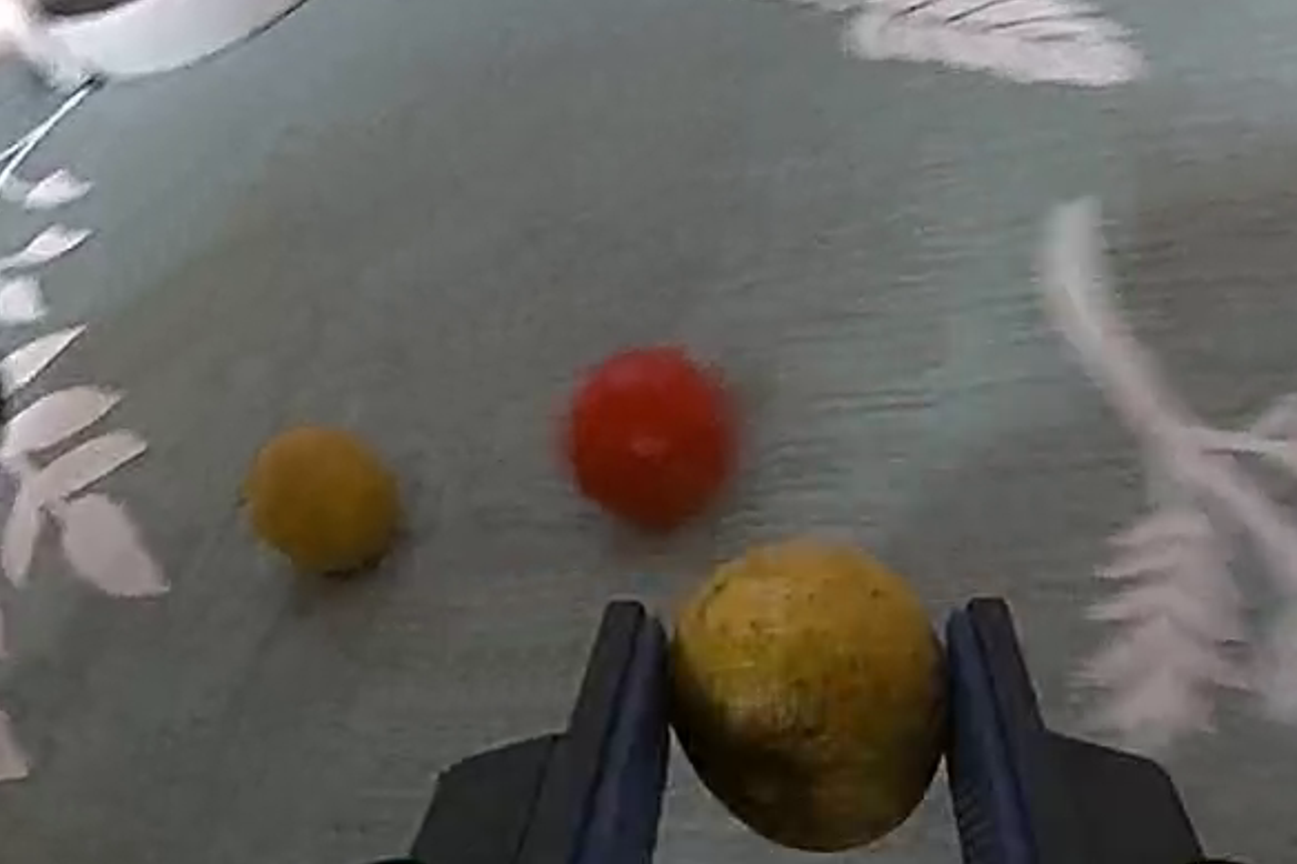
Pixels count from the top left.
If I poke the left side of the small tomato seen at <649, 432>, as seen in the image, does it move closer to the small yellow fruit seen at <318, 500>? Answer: no
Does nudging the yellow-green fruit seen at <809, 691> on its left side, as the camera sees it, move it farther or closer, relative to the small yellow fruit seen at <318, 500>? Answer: farther
